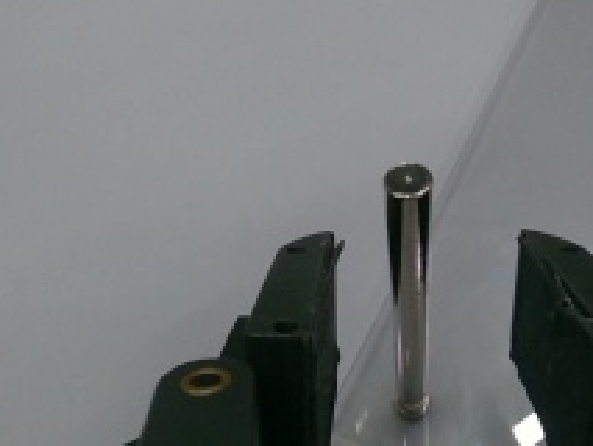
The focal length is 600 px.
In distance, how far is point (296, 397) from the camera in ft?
0.231

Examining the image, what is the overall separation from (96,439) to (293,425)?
0.078 m

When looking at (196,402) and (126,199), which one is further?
(126,199)

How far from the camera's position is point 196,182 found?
0.588 ft

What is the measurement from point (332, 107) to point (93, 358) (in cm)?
10.1

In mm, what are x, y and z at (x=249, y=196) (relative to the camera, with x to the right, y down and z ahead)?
(-13, -7, 172)

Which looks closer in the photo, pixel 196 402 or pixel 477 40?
pixel 196 402

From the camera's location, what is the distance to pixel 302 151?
0.180m

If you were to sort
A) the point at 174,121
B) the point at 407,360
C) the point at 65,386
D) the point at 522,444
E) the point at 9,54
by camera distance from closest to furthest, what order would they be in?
1. the point at 407,360
2. the point at 522,444
3. the point at 65,386
4. the point at 174,121
5. the point at 9,54

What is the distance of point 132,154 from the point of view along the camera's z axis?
7.55 inches

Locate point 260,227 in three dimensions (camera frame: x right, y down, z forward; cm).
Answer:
(-0.9, 0.1, 16.3)

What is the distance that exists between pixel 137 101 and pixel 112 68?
0.97 inches

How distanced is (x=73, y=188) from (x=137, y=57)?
0.064m

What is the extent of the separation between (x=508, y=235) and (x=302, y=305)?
8.9cm

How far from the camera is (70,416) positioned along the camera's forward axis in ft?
0.448

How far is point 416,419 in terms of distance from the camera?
0.121 m

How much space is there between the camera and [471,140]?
0.560 feet

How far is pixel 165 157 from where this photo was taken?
188 mm

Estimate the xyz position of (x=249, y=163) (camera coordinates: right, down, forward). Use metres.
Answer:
(-0.013, -0.017, 0.181)

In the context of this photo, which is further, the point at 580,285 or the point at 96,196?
the point at 96,196

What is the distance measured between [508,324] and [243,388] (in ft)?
0.277

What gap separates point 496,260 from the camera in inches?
5.62

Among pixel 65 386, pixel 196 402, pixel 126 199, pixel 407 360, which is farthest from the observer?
pixel 126 199
